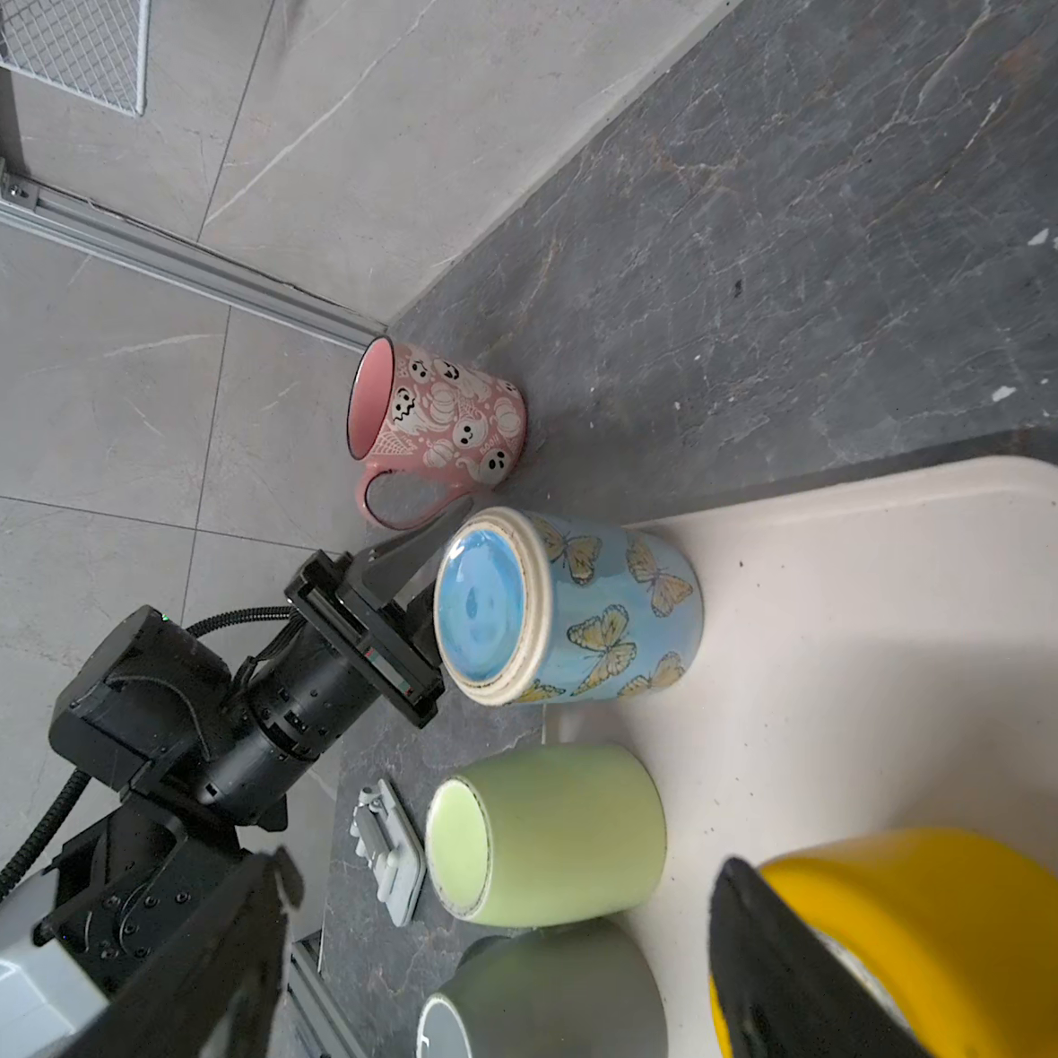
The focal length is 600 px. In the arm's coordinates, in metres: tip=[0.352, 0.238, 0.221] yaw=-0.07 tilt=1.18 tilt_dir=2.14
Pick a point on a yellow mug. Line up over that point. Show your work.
Yellow mug: at (1003, 973)
Spot straight below the gripper: (919, 834)
Error right in the picture ≈ 0.021 m
Error up in the picture ≈ -0.026 m
Picture right, in the arm's axes = (cos(yaw), sin(yaw)) = (cos(-0.07), sin(-0.07)) = (0.998, -0.070)
Picture up, in the arm's axes = (-sin(yaw), cos(yaw)) = (0.070, 0.998)
Move = error right × picture right + error up × picture up = 0.021 × (0.998, -0.070) + (-0.026) × (0.070, 0.998) = (0.019, -0.027) m
Target = tip + move = (0.352, 0.238) + (0.019, -0.027) = (0.371, 0.211) m
Length of the move = √(0.019² + (-0.027)²) = 0.033 m
Already lined up (within 0.02 m)? 0.033 ≥ 0.02, so no
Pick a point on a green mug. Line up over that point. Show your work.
Green mug: at (543, 819)
Spot straight below the gripper: (919, 834)
Error right in the picture ≈ -0.145 m
Error up in the picture ≈ 0.000 m
Picture right, in the arm's axes = (cos(yaw), sin(yaw)) = (cos(-0.07), sin(-0.07)) = (0.998, -0.070)
Picture up, in the arm's axes = (-sin(yaw), cos(yaw)) = (0.070, 0.998)
Move = error right × picture right + error up × picture up = -0.145 × (0.998, -0.070) + 0.000 × (0.070, 0.998) = (-0.145, 0.010) m
Target = tip + move = (0.352, 0.238) + (-0.145, 0.010) = (0.207, 0.248) m
Length of the move = √((-0.145)² + 0.010²) = 0.145 m
Already lined up (within 0.02 m)? 0.145 ≥ 0.02, so no
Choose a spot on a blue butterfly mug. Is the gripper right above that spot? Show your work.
Blue butterfly mug: at (567, 602)
Spot straight below the gripper: (919, 834)
Error right in the picture ≈ -0.103 m
Error up in the picture ≈ 0.083 m
Picture right, in the arm's axes = (cos(yaw), sin(yaw)) = (cos(-0.07), sin(-0.07)) = (0.998, -0.070)
Picture up, in the arm's axes = (-sin(yaw), cos(yaw)) = (0.070, 0.998)
Move = error right × picture right + error up × picture up = -0.103 × (0.998, -0.070) + 0.083 × (0.070, 0.998) = (-0.097, 0.090) m
Target = tip + move = (0.352, 0.238) + (-0.097, 0.090) = (0.255, 0.328) m
Length of the move = √((-0.097)² + 0.090²) = 0.132 m
Lined up (within 0.02 m)? 0.132 ≥ 0.02, so no
